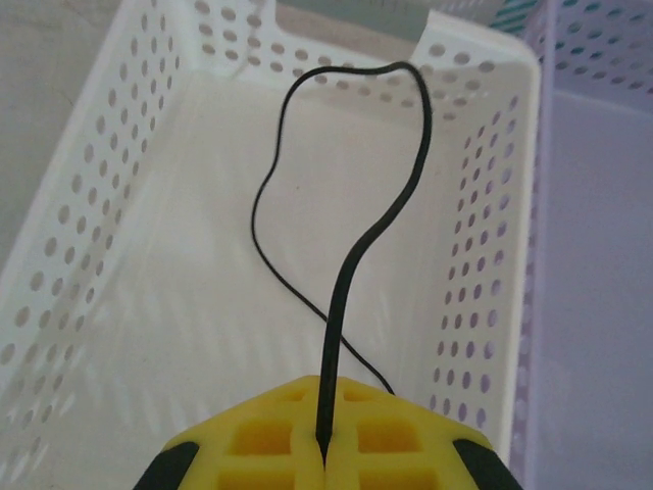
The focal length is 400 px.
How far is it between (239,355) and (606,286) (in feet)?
0.82

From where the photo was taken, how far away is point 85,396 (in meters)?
0.21

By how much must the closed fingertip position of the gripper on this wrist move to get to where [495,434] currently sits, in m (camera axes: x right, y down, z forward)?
(0.071, 0.042, 0.071)

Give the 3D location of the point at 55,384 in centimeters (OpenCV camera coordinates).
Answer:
(-13.1, 6.8, 19.5)

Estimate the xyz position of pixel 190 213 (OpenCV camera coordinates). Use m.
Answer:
(-0.080, -0.020, 0.246)

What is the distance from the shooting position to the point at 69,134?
167 mm

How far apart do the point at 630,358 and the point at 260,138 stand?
0.28 m

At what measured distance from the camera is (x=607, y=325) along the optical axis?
267 millimetres

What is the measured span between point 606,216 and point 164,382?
315mm

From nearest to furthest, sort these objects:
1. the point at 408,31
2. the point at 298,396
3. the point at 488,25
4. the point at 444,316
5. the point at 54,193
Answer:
the point at 298,396
the point at 54,193
the point at 408,31
the point at 444,316
the point at 488,25

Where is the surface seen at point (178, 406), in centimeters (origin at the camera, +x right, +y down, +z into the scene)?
(-7.9, 8.9, 22.0)

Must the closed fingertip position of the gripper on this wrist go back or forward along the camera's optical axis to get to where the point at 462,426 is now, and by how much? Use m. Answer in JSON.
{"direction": "back", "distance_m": 0.025}

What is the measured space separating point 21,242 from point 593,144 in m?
0.36

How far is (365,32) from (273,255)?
0.14 meters

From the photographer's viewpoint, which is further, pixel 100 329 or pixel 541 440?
pixel 541 440

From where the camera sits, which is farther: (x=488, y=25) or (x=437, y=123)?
(x=488, y=25)

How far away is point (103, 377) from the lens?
0.22m

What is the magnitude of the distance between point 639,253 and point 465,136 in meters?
0.15

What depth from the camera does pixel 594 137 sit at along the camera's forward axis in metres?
0.30

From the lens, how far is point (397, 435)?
2.83 inches

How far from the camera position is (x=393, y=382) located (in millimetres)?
238

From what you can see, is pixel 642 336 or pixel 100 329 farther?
pixel 642 336

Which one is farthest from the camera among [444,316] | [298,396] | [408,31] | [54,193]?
[444,316]

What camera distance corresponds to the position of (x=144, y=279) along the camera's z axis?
233 mm

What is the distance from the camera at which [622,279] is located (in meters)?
0.28

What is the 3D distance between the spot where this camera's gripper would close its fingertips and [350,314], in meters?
0.15

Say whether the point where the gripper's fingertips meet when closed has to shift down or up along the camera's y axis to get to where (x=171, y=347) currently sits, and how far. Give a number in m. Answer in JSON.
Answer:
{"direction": "down", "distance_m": 0.022}
